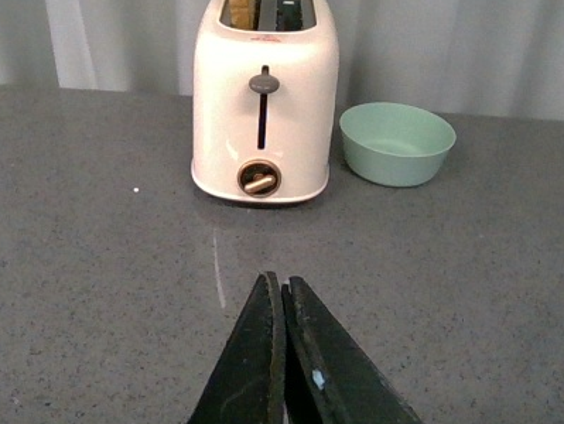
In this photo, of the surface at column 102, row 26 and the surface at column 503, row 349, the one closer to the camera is the surface at column 503, row 349.
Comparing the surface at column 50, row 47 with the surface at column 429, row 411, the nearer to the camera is the surface at column 429, row 411.
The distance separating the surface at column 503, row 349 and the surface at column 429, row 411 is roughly 86 mm.
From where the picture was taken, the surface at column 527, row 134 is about 727 mm away.
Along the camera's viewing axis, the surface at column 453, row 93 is 754 mm out.
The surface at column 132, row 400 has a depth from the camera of 360 mm.
